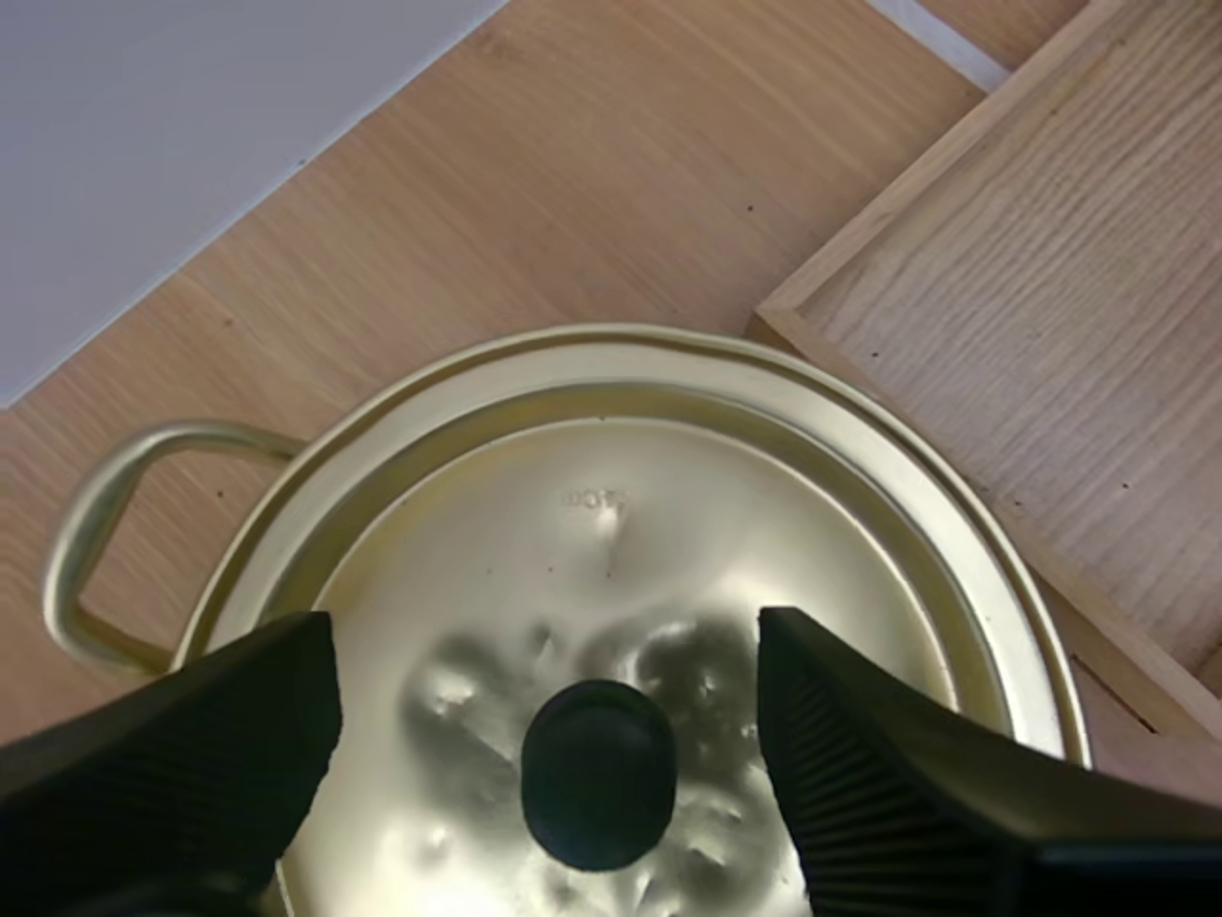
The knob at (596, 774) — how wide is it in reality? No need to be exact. 2 cm
